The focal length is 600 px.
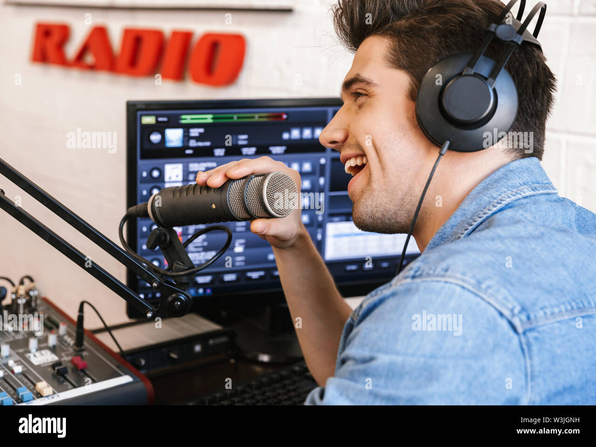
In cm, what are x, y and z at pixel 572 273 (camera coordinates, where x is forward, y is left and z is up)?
(59, -27, -5)

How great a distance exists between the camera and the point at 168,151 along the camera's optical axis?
3.71 ft

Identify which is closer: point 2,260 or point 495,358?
point 495,358

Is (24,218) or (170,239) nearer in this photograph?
(24,218)

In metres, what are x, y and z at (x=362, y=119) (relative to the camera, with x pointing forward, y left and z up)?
(0.81, -0.09, 0.14)

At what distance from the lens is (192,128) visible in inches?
44.7

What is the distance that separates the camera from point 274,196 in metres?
0.73

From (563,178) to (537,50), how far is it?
0.48m

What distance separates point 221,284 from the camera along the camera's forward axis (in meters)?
1.21

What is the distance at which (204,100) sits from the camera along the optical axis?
1.14 meters

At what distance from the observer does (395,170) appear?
79 cm

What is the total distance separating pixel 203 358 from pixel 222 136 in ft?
1.45

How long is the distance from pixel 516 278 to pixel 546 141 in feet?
2.53

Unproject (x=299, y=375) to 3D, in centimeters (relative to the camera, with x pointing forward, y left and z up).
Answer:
(109, 0, -28)

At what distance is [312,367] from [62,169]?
176 cm

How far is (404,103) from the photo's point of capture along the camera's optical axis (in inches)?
30.8

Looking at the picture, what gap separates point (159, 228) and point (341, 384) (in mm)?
357

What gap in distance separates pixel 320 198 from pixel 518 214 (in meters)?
0.62

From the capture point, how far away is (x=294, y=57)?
158 cm

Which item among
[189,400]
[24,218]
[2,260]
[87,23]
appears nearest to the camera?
[24,218]

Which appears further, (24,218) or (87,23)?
(87,23)

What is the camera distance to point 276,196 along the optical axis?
0.74m

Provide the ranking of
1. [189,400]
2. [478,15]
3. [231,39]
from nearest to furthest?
[478,15], [189,400], [231,39]
